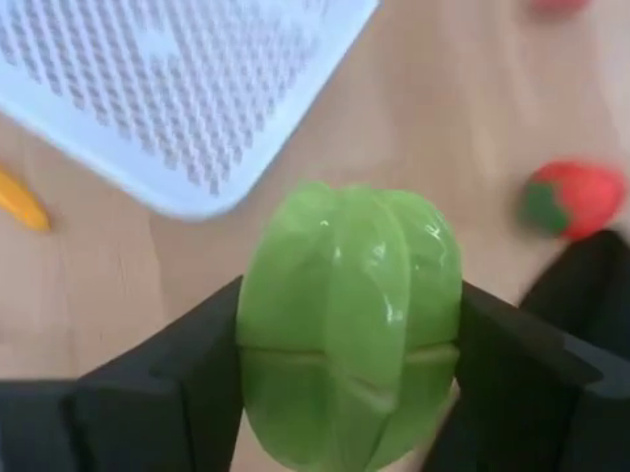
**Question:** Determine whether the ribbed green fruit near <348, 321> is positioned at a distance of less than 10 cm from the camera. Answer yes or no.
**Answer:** Yes

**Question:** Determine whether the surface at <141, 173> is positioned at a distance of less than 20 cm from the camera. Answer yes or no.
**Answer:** Yes

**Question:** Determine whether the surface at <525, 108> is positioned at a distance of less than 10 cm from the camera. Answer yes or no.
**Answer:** No

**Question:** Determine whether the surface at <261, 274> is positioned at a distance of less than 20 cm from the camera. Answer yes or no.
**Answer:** Yes

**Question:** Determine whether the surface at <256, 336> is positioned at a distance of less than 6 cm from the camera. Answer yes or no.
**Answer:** No

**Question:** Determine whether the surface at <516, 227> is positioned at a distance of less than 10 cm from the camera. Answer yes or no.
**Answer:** No

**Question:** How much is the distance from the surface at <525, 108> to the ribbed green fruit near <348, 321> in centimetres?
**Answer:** Approx. 24.2 cm

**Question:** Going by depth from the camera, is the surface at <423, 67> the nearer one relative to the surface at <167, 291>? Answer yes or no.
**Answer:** No

